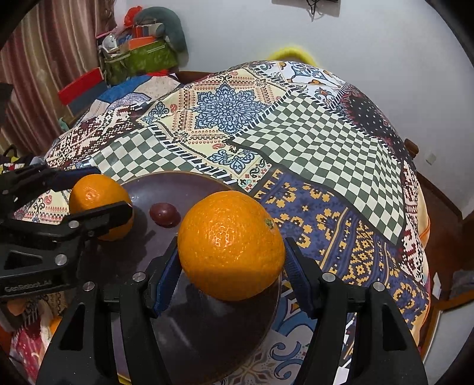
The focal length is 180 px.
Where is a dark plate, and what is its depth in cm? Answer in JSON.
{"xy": [207, 326], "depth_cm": 10.8}
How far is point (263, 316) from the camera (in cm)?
10.3
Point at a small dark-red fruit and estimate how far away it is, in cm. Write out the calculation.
Position in the image: (164, 214)
Endpoints: (165, 202), (165, 228)
Size in the image = 228 - 202 = 26 px
Real size ~ 2.3 cm
Distance from the camera = focal length * real size / size in the image = 180 * 2.3 / 26 = 15.9 cm
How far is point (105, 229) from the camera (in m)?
0.10
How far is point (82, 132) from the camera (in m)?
0.24
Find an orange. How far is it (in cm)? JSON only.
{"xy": [231, 246], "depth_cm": 8.1}
